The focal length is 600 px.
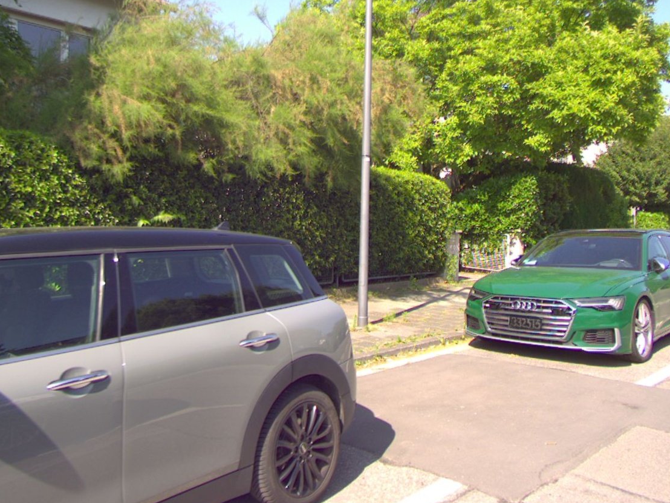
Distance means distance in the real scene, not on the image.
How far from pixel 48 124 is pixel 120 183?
3.95 feet

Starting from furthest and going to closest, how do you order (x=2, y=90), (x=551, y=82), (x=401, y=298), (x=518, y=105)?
(x=518, y=105) → (x=551, y=82) → (x=401, y=298) → (x=2, y=90)

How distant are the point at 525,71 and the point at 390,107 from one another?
27.8ft

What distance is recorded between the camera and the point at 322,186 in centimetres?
1017

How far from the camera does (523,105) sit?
1615 cm

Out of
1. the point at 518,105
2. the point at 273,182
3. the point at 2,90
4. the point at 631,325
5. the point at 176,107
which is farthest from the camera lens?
the point at 518,105

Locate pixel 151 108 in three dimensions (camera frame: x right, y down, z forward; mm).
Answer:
(-2230, -1667, 7001)

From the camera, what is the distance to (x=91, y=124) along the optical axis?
6.87 meters

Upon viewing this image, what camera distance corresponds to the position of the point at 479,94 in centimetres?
1475

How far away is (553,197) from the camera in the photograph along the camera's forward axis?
17202mm

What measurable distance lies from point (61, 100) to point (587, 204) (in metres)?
17.0

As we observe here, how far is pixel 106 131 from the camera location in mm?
7246

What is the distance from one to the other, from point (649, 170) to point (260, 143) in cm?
2662

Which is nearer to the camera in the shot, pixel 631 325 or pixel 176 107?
pixel 631 325

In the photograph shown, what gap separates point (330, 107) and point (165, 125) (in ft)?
7.44

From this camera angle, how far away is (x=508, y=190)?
54.2 ft

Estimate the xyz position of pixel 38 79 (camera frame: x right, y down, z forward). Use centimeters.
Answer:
(-434, -243, 818)

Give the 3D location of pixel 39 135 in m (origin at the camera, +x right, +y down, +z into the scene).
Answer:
(-3.55, -1.34, 6.74)

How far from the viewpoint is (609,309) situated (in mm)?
6838

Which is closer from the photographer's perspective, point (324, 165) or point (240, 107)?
point (240, 107)

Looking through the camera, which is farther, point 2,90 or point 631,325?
point 2,90

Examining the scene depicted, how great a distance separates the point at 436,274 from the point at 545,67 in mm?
5475

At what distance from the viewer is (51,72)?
26.7 ft
